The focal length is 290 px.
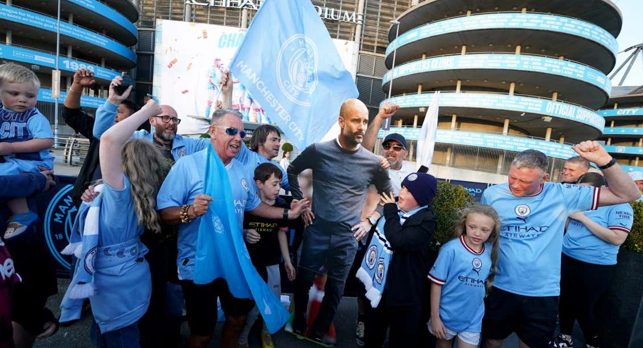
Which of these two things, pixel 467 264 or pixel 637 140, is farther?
pixel 637 140

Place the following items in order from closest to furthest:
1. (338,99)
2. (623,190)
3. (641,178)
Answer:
(623,190) → (338,99) → (641,178)

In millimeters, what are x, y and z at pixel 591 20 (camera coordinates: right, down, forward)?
(23254, -13182, 25536)

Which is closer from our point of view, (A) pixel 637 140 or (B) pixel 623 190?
(B) pixel 623 190

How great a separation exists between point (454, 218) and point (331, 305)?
1560mm

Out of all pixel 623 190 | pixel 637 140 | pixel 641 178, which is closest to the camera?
pixel 623 190

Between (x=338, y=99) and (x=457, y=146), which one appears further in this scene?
(x=457, y=146)

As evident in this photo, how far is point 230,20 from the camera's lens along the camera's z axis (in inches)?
1259

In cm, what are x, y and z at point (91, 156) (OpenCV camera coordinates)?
(-252, -19, 319)

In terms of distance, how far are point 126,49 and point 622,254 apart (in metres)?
39.4

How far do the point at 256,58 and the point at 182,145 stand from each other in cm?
139

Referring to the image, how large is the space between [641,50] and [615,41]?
51861 millimetres

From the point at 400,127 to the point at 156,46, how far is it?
25550 mm

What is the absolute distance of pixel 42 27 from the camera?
2428 centimetres

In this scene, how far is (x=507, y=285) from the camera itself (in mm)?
2512

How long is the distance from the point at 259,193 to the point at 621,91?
79026mm

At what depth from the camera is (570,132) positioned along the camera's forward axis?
96.3ft

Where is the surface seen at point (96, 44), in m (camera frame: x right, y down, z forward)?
(-21.64, -12.42, 28.11)

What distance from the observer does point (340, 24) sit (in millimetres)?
31971

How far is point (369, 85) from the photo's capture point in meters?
34.2

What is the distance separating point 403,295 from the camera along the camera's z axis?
2450mm

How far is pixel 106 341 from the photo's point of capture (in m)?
2.00

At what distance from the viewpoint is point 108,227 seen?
6.25 ft
